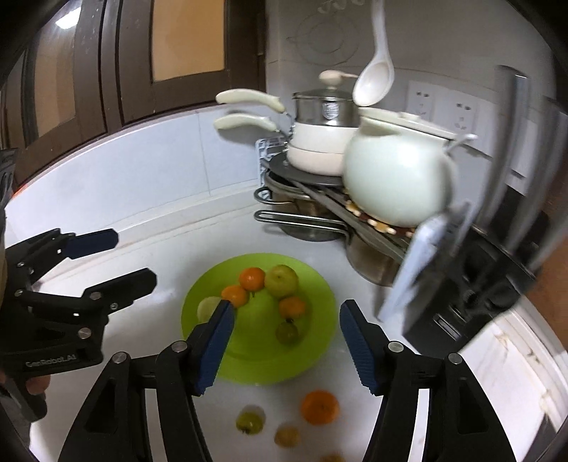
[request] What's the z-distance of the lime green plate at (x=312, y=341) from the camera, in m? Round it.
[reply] ~0.26 m
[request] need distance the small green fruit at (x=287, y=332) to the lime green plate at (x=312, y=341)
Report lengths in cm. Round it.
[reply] ~3 cm
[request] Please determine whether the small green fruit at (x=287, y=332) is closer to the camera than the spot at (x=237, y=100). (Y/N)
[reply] Y
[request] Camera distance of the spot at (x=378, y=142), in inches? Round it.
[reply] ~8 in
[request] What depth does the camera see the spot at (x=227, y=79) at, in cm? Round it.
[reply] ~39 cm
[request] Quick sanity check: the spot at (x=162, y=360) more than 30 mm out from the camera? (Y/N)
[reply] Y
